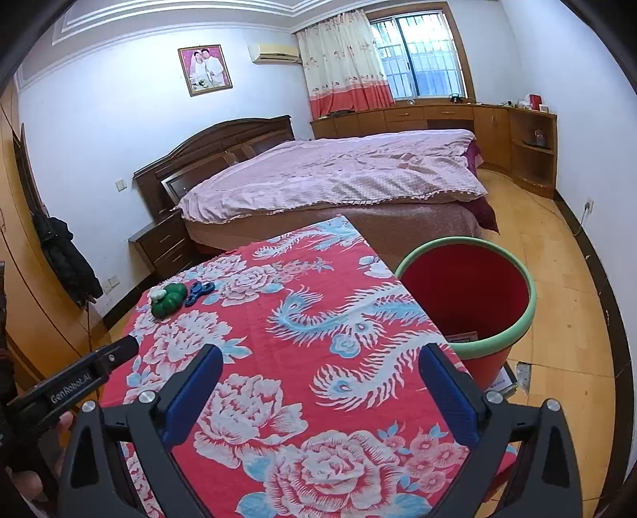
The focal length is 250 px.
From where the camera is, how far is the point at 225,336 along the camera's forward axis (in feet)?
1.09

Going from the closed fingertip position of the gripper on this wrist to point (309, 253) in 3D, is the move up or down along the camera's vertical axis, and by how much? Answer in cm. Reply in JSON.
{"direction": "up", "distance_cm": 8.0}

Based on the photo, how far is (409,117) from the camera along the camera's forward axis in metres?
2.38

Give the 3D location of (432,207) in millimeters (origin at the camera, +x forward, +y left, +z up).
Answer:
(710, -365, 225)

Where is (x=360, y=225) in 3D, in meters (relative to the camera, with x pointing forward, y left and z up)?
(0.868, -0.151, 0.186)

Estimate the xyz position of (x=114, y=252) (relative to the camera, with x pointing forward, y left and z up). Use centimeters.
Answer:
(148.8, 170.1, 20.3)

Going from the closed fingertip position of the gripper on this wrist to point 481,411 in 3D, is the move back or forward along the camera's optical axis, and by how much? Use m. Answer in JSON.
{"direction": "back", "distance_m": 0.072}

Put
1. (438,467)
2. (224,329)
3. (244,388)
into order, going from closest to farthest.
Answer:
(438,467) < (244,388) < (224,329)

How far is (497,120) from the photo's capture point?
65.38 inches

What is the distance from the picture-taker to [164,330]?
0.38 meters

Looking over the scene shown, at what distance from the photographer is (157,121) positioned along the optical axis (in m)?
1.51

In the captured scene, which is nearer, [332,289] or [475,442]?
[475,442]

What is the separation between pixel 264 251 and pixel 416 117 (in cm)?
291.0

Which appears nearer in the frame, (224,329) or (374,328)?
(374,328)

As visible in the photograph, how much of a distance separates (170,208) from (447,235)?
2.09 m

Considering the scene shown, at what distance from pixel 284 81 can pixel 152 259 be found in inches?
112.68

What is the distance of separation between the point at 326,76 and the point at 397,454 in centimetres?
392.3

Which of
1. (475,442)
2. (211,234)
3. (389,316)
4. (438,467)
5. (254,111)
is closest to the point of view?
(475,442)

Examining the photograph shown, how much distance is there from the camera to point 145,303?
1.624 ft

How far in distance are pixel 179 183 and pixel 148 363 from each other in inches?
78.55

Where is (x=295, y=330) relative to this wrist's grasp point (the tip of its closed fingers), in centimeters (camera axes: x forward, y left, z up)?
(18.1, 3.2, -3.2)

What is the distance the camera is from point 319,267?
41.0 cm

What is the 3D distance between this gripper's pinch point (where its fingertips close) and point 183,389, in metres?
0.08

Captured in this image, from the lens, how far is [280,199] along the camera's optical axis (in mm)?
1101

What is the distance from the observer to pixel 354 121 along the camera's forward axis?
2.79m

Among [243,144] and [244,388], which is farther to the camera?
[243,144]

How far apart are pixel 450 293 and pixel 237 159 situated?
243.0 centimetres
